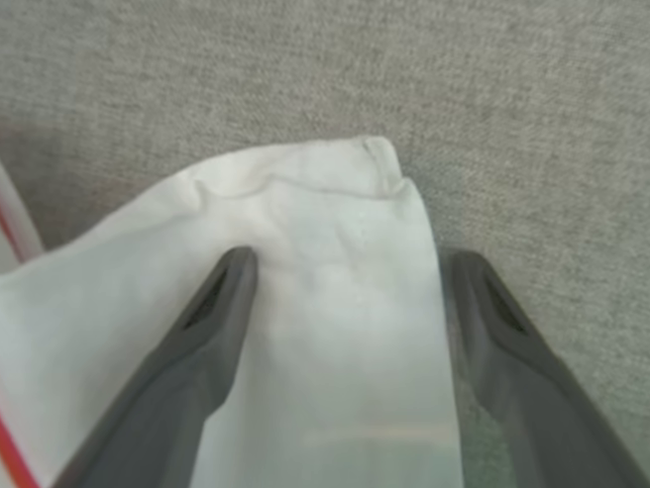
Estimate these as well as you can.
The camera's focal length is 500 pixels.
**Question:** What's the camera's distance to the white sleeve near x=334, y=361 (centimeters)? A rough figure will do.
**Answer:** Close to 10 centimeters.

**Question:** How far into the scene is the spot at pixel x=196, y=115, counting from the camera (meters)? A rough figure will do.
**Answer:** Maybe 0.10 meters.

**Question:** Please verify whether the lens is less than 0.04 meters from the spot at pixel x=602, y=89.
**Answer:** No

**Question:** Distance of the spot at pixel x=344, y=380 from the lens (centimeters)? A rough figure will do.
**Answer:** Estimated at 10 centimeters.

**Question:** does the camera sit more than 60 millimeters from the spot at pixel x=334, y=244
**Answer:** Yes

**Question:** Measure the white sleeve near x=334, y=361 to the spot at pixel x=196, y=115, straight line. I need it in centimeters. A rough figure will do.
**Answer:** It comes to 6 centimeters.

